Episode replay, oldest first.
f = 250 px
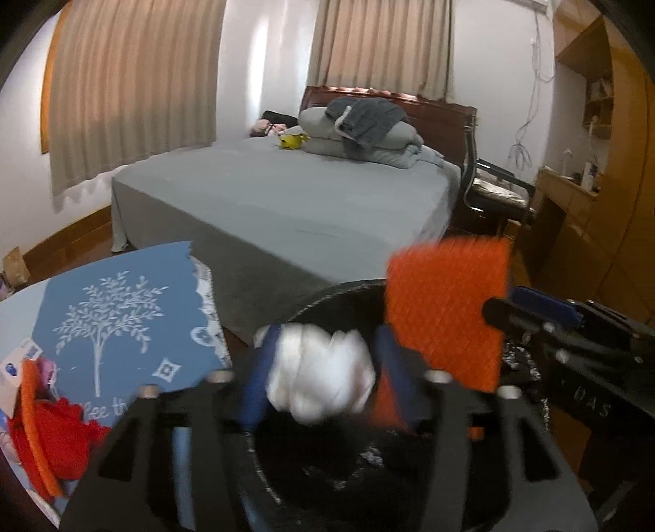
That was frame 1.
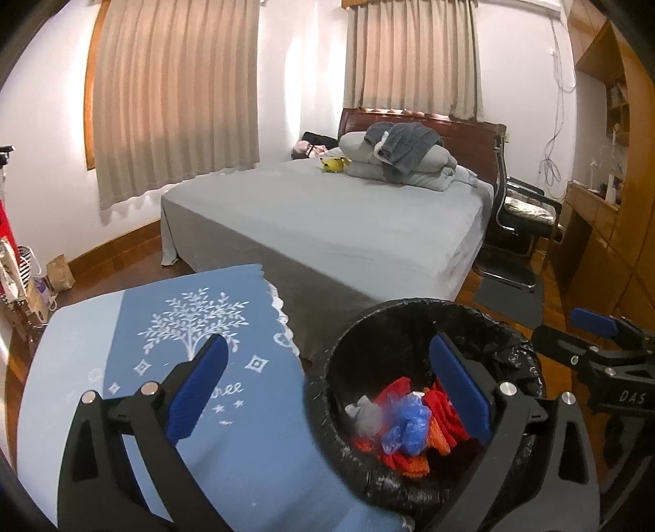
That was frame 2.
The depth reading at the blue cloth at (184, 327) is 36.1 centimetres.
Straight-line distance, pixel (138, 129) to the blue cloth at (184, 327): 198.3 centimetres.
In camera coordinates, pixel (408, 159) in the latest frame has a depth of 131.5 centimetres.
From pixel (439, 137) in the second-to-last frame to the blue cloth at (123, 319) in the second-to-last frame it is 240.5 centimetres.
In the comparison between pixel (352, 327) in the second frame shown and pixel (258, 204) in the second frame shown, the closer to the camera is pixel (352, 327) in the second frame shown.
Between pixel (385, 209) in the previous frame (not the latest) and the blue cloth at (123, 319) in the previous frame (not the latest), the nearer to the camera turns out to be the blue cloth at (123, 319) in the previous frame (not the latest).
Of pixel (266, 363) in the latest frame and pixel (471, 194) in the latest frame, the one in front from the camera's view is pixel (266, 363) in the latest frame.
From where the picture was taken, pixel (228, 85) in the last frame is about 175.7 centimetres away.
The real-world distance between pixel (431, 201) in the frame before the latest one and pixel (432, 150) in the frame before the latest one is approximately 123.3 centimetres.
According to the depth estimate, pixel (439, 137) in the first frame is 187.6 centimetres from the camera.
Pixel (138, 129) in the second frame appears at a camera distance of 130.8 centimetres.
